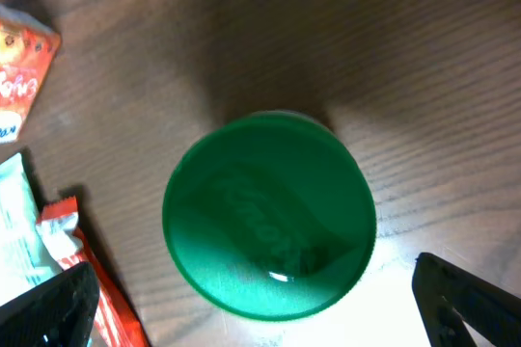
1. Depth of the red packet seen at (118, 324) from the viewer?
20.0 cm.
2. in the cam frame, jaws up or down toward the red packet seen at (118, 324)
Down.
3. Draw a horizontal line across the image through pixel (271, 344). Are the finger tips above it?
Yes.
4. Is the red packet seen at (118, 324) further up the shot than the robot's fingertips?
No.
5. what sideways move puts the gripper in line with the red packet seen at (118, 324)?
Left 8.5 cm.
